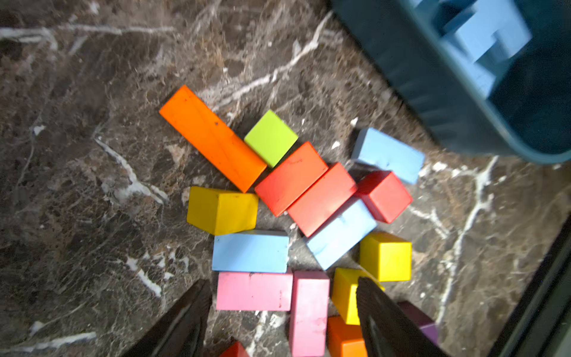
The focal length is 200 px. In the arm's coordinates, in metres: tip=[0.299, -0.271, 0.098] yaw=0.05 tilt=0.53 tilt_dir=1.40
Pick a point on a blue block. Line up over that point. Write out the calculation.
Blue block: at (250, 251)
Where the gripper would land: (269, 244)
Gap right in the picture ≈ -0.015 m
Gap up in the picture ≈ -0.005 m
Picture right, in the arm's axes = (cos(yaw), sin(yaw)) = (cos(0.05), sin(0.05)) = (0.999, 0.050)
Picture up, in the arm's axes = (-sin(yaw), cos(yaw)) = (-0.050, 0.999)
Move = gap right * picture right + gap up * picture up = -0.015 * (0.999, 0.050) + (-0.005) * (-0.050, 0.999) = (-0.015, -0.006) m
Goal = tip + move = (0.299, -0.271) + (-0.015, -0.006) = (0.284, -0.277) m
Distance to move = sqrt((-0.015)^2 + (-0.006)^2) = 0.016 m
Lined up to begin with (within 0.02 m)? 0.016 < 0.02, so yes
